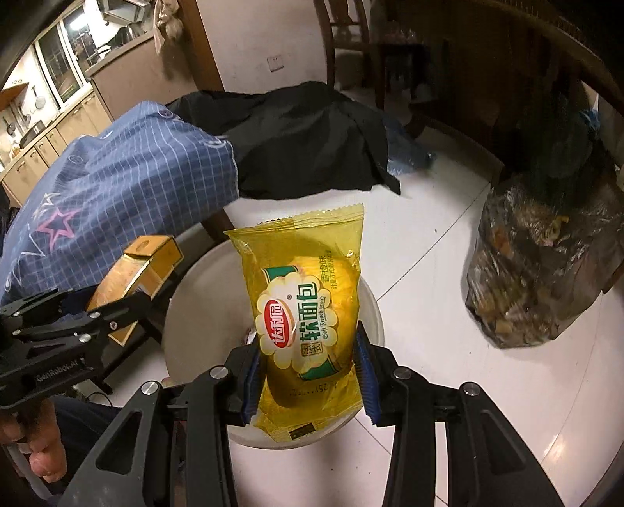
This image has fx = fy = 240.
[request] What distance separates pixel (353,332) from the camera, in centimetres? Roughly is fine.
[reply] 11 cm
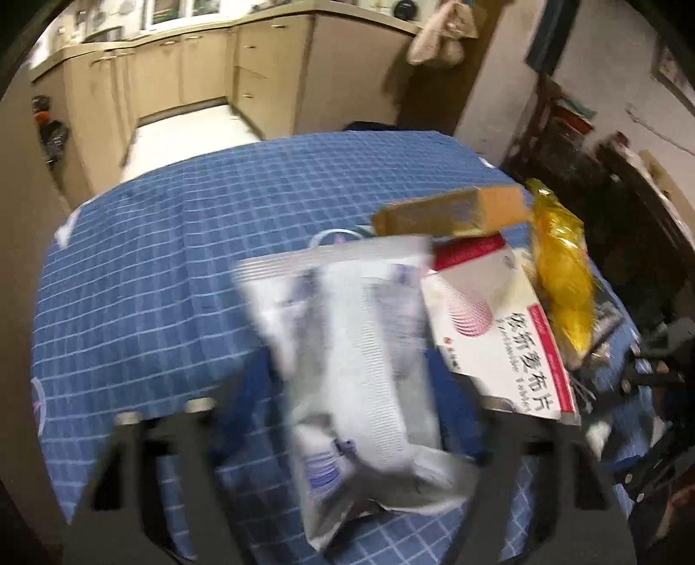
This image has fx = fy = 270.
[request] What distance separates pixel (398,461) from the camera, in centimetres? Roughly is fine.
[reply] 8 cm
